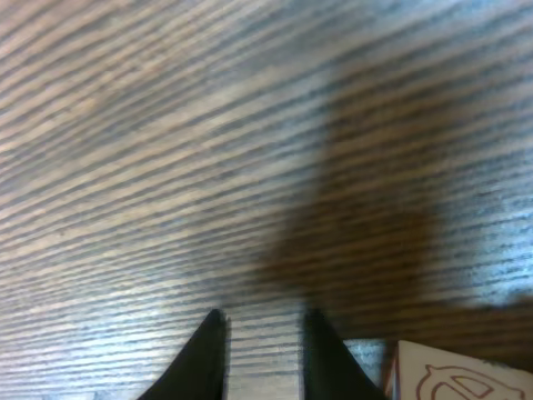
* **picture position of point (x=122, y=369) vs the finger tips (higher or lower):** lower
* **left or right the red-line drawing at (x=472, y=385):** right
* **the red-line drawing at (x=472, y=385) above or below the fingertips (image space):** below
